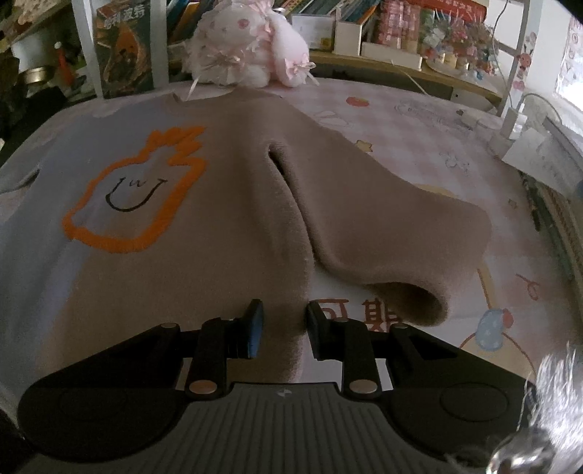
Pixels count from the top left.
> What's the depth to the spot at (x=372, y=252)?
164 mm
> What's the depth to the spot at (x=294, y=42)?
346 mm
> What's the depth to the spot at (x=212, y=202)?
202 mm
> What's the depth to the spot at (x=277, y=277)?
157 mm
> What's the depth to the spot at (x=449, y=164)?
277 mm
